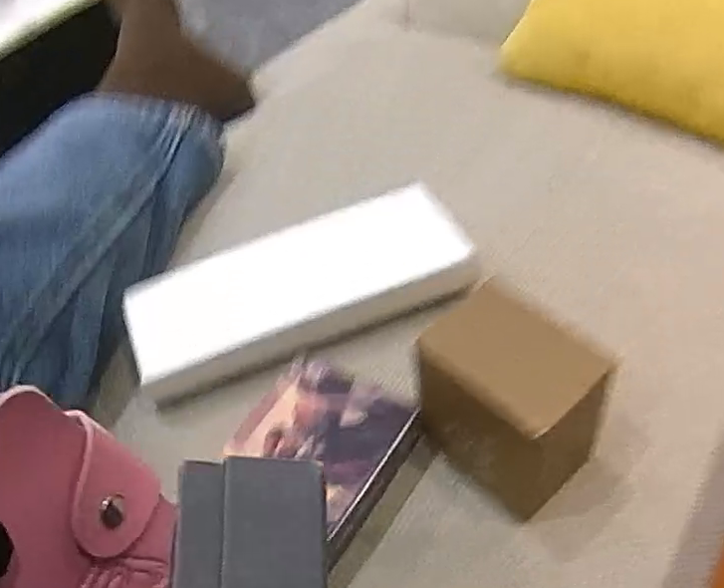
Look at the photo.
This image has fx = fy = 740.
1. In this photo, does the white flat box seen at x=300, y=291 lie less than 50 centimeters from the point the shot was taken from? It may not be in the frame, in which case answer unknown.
yes
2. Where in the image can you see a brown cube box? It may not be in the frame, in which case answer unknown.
x=510, y=391
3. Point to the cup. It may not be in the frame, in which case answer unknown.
unknown
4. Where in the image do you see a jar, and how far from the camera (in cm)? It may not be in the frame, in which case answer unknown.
unknown
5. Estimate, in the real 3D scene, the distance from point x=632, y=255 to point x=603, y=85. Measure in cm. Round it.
15 centimeters
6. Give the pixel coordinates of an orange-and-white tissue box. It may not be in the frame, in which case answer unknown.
unknown
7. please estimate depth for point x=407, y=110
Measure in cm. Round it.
49 centimeters
